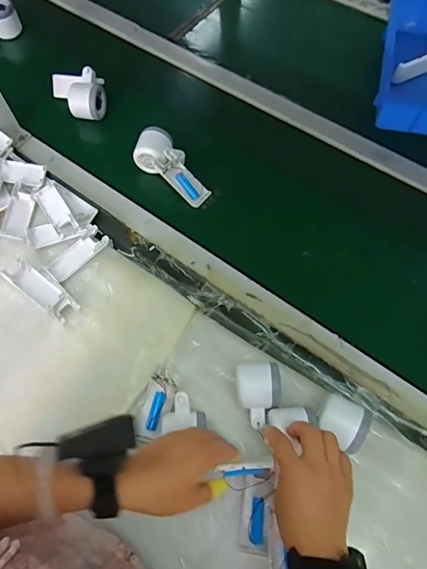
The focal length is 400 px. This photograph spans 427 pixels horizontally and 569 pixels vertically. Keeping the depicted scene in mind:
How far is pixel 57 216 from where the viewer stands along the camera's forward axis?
63.1 cm

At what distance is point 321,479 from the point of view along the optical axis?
0.378 meters

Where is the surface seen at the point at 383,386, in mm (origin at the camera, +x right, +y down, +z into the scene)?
(229, 142, 544)

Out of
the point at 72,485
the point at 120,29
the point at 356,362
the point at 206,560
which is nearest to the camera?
the point at 72,485

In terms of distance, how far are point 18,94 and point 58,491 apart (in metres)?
0.889

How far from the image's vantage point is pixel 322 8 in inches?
35.56

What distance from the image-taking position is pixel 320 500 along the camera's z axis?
367 mm

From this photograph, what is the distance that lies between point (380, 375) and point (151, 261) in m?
0.374

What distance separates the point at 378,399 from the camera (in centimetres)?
53.2

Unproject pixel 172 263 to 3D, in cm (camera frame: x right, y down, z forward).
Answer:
(-6.7, -3.1, 62.5)

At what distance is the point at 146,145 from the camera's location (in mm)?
669

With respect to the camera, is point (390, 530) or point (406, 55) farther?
point (406, 55)

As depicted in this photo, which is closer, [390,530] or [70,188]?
[390,530]

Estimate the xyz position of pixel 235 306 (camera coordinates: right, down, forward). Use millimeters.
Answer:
(31, 36, 591)

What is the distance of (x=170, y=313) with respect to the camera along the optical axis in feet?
1.866

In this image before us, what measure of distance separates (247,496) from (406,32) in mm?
868

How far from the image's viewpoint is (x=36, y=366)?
1.781 feet

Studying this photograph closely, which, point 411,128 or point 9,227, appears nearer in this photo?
point 9,227

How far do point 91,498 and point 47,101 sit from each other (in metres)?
0.756

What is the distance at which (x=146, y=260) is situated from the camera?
0.625 metres

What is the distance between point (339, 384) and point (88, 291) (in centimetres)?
38.3

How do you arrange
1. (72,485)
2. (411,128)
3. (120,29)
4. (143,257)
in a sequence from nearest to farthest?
(72,485)
(143,257)
(411,128)
(120,29)

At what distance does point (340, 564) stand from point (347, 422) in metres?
0.164
